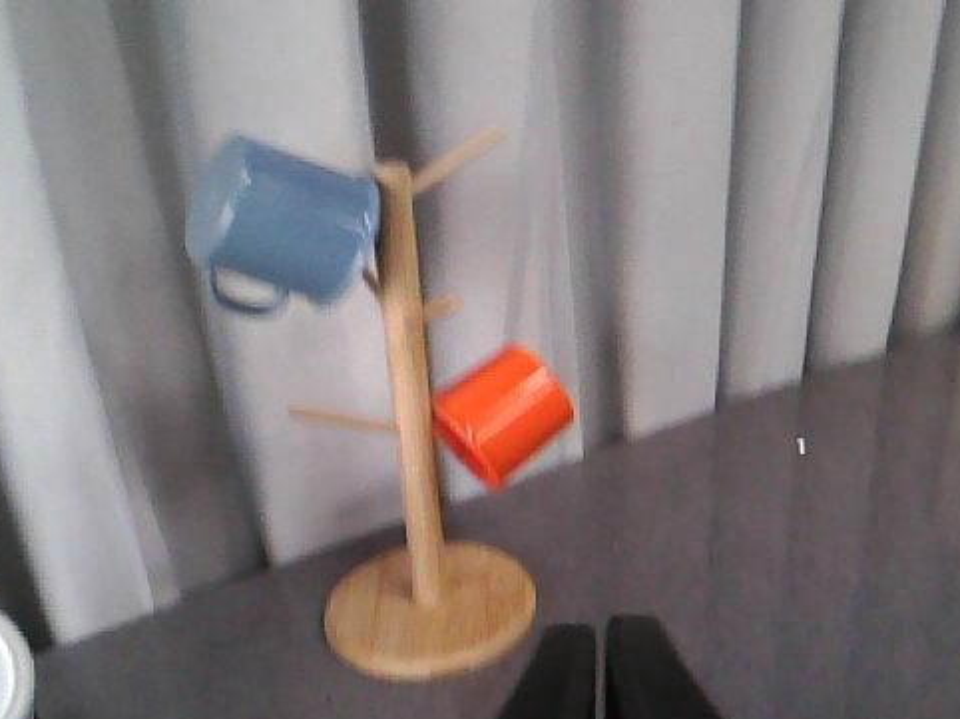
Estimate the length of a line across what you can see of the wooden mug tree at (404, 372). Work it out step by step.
Actual size ≈ 28.5 cm
Endpoints: (390, 161), (426, 677)
Size in the image = √((426 - 390)² + (677 - 161)²) = 517 px
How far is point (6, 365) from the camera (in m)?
0.515
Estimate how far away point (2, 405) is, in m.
0.525
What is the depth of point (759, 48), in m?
0.722
